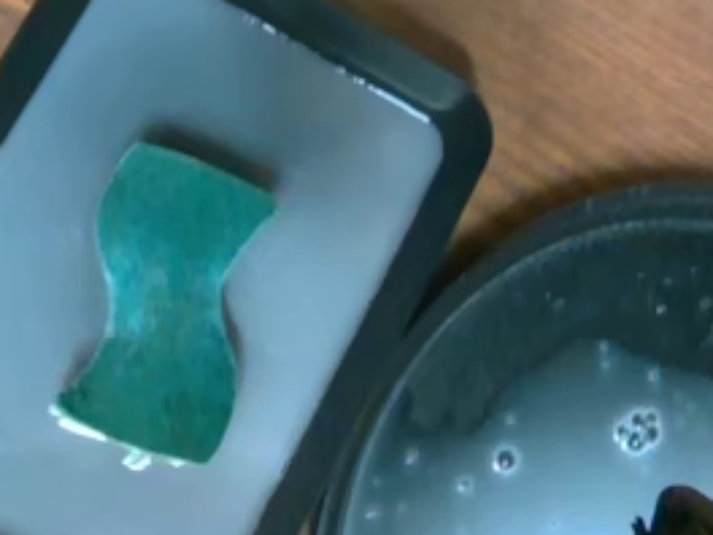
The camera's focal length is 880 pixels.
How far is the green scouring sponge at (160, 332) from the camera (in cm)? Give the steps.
Real span: about 11.5 cm
Edge pixels: (136, 448), (198, 160)
Apparent span = sqrt((198 - 136)^2 + (448 - 160)^2) = 295 px
Depth = focal length * real span / apparent span = 880 * 11.5 / 295 = 34.3 cm
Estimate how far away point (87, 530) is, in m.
0.360
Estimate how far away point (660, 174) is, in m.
0.423
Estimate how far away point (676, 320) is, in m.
0.411
